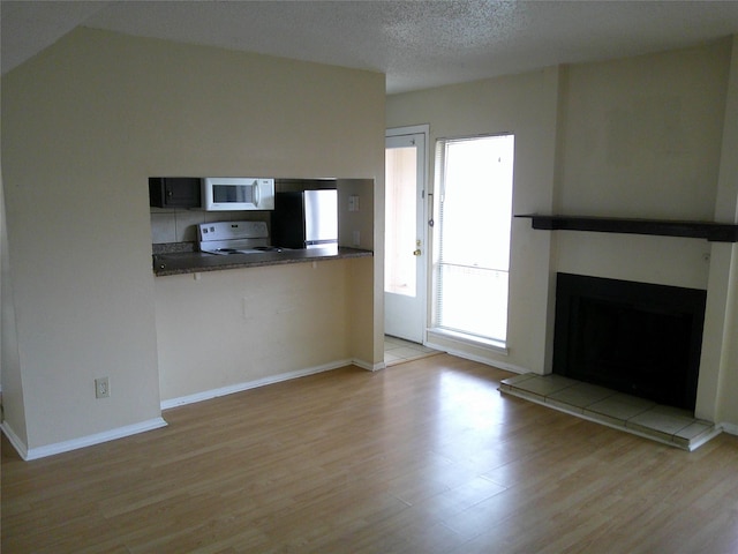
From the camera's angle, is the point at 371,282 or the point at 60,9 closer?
the point at 60,9

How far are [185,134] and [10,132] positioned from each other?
954 mm

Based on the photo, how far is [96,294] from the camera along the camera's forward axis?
11.3ft

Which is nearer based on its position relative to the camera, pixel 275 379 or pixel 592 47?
pixel 592 47

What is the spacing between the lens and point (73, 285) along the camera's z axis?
336cm

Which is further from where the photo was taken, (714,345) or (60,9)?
(714,345)

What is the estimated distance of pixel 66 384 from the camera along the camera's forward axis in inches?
134

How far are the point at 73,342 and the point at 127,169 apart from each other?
42.1 inches

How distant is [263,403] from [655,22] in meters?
3.46

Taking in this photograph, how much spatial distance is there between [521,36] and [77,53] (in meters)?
2.58

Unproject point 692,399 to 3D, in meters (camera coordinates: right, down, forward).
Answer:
(2.16, 0.82, 3.87)

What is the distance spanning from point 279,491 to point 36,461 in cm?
147

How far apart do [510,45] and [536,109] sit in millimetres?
931

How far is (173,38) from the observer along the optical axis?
3.50 m

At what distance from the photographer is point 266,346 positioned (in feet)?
15.1

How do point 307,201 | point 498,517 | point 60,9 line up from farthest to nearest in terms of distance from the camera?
point 307,201
point 498,517
point 60,9

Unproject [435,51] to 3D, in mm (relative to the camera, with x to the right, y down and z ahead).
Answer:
(446, -1516, 3900)

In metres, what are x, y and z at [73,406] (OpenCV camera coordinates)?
(-1.76, 0.77, 3.46)

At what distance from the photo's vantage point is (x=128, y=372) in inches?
143

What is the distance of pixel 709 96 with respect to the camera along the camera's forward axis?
3689 millimetres

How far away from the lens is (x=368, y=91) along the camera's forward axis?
4543 mm

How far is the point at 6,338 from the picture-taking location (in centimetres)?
348

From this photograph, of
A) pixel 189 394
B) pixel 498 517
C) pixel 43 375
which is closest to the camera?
pixel 498 517
